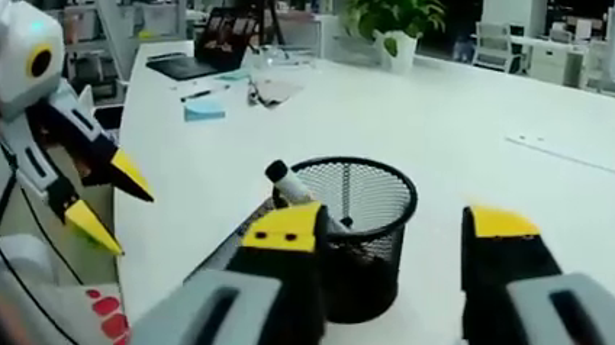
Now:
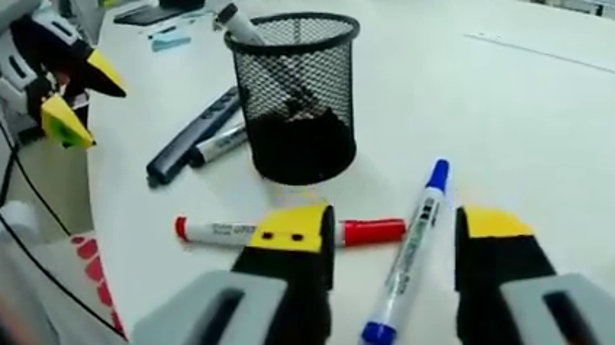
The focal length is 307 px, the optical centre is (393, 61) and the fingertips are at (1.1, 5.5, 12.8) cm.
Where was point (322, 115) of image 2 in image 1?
[368, 264]
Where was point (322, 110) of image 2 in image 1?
[369, 260]
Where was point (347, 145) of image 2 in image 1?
[388, 290]
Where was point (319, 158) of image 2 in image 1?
[356, 300]
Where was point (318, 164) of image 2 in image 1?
[354, 305]
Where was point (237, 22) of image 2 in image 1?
[286, 182]
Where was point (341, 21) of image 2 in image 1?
[394, 174]
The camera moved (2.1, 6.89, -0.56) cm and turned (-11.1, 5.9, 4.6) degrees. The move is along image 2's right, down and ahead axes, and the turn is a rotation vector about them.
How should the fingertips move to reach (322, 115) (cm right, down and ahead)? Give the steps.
In image 1: (368, 264)
Lens distortion: too large to triangulate
Depth ≈ 17.7 cm
Right of the camera = (x - centre x) × depth / focal length = (322 - 393) × 17.7 / 307 = -4.1 cm
Down from the camera = (y - centre y) × depth / focal length = (115 - 61) × 17.7 / 307 = 3.1 cm
Offset = (right, down, depth) - fingertips = (-4.1, 3.1, 17.7) - (1.1, 5.5, 12.8) = (-5.2, -2.4, 4.9) cm
Between the fingers? no
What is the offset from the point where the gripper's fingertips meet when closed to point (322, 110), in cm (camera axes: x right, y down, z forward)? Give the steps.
In image 1: (369, 260)
Lens distortion: too large to triangulate
Depth ≈ 17.6 cm
Right of the camera ≈ -4.2 cm
Down from the camera ≈ 2.9 cm
Offset = (right, down, depth) - fingertips = (-4.2, 2.9, 17.6) - (1.1, 5.5, 12.8) = (-5.3, -2.6, 4.8) cm
Between the fingers? no
